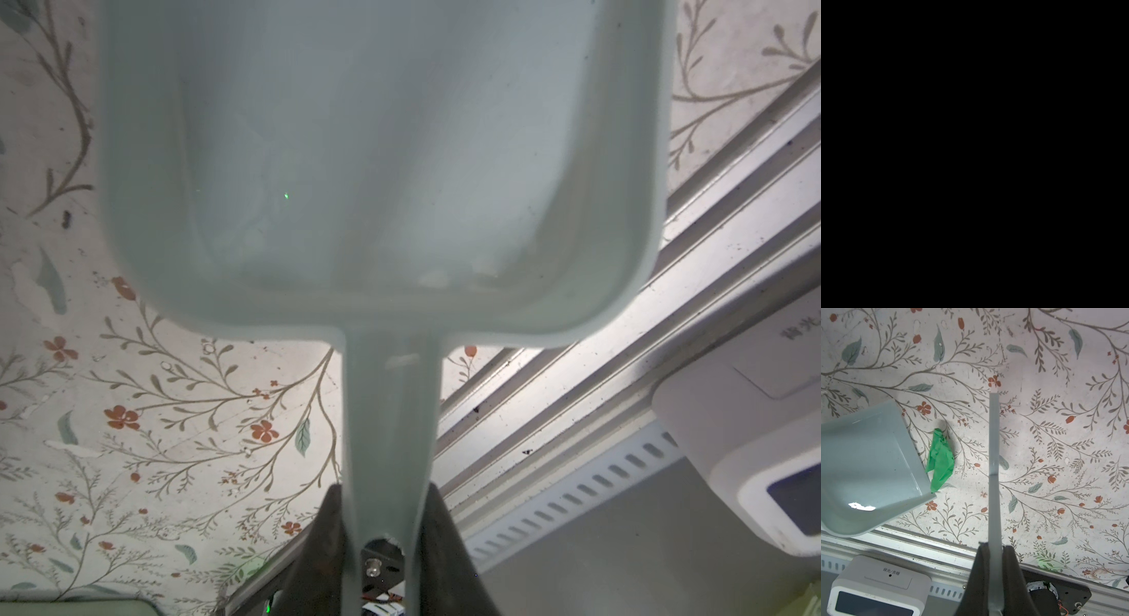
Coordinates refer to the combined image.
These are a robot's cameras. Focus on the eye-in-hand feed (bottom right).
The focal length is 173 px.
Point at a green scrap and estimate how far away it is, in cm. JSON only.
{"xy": [940, 460], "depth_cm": 21.8}
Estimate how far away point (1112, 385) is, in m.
0.201
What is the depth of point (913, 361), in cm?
19.0
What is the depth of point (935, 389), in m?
0.200
